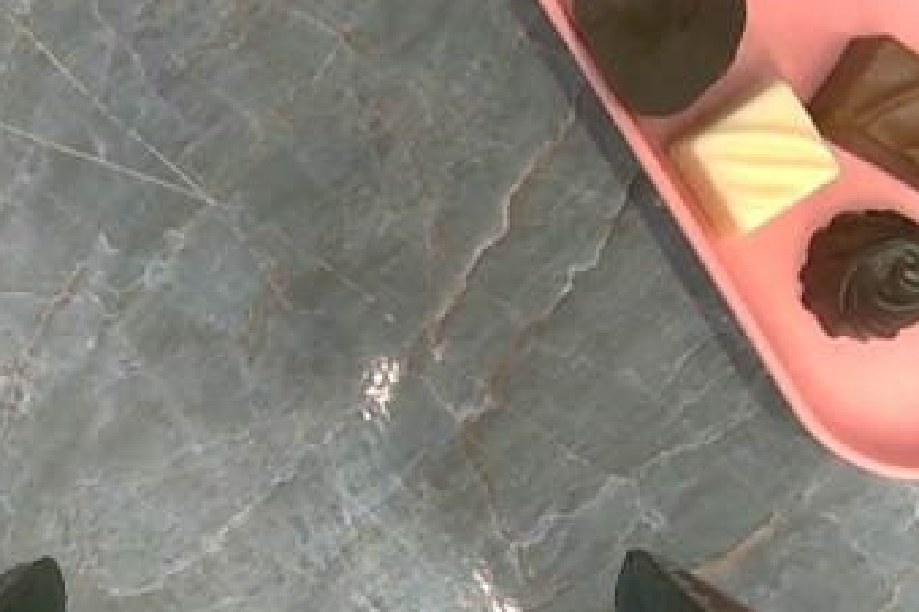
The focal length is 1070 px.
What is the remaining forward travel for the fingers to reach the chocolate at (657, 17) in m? Approximately 0.119m
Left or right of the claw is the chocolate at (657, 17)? Right
